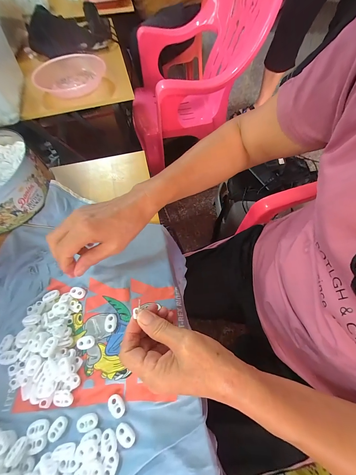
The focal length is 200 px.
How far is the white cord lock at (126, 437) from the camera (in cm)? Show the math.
Edge pixels: (125, 423), (125, 448)
Physical size ≈ 2.8 cm
Size in pixels = 448 - 423 = 25 px
Depth = focal length · physical size / size in pixels = 200 · 2.8 / 25 = 22.4 cm
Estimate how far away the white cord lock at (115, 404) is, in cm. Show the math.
Edge pixels: (116, 394), (116, 418)
Physical size ≈ 2.8 cm
Size in pixels = 418 - 394 = 24 px
Depth = focal length · physical size / size in pixels = 200 · 2.8 / 24 = 23.3 cm
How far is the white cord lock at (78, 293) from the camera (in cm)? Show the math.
Edge pixels: (69, 293), (85, 293)
Physical size ≈ 2.4 cm
Size in pixels = 85 - 69 = 16 px
Depth = focal length · physical size / size in pixels = 200 · 2.4 / 16 = 30.0 cm
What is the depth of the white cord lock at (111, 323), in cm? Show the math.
Edge pixels: (112, 313), (109, 332)
Physical size ≈ 2.6 cm
Size in pixels = √((112 - 109)² + (332 - 313)²) = 19 px
Depth = focal length · physical size / size in pixels = 200 · 2.6 / 19 = 27.4 cm
